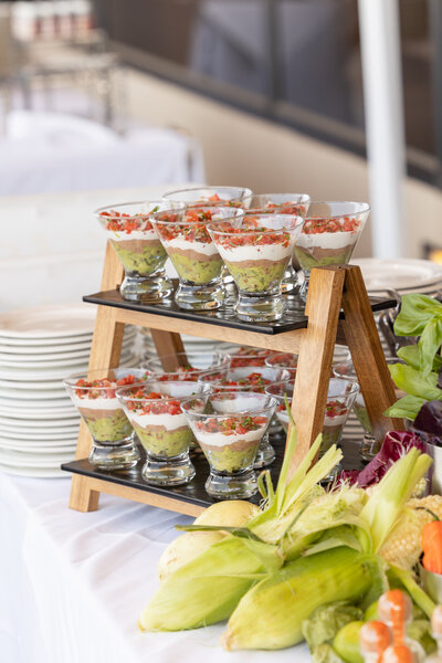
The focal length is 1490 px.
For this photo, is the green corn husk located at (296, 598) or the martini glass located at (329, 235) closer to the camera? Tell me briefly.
Pretty sure it's the green corn husk.
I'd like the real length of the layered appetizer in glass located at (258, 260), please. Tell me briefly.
Best guess, 0.3 ft.
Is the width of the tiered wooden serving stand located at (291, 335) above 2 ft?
Nope.
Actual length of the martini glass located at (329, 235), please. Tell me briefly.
0.3 ft or so.
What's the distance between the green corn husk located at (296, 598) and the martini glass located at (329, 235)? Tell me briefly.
About 1.2 ft, straight-line.
